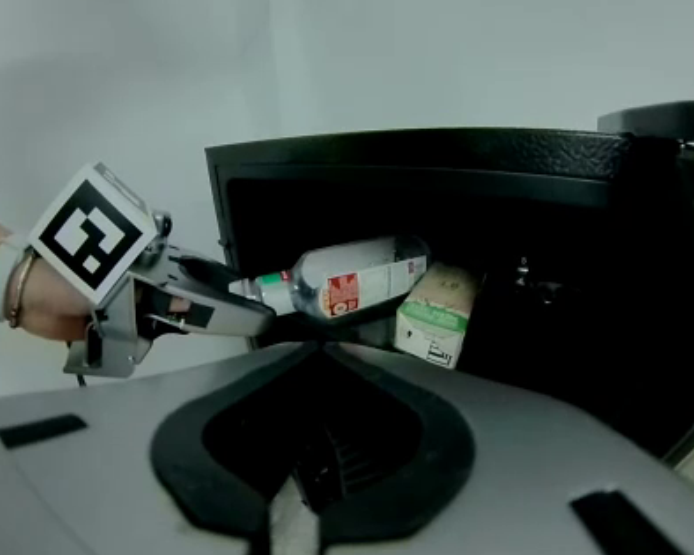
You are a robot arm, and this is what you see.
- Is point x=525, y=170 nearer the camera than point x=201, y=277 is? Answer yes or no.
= yes
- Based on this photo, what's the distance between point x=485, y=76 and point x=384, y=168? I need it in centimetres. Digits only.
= 36.6
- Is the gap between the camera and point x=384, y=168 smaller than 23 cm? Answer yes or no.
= yes
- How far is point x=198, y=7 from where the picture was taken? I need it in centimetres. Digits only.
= 35.8
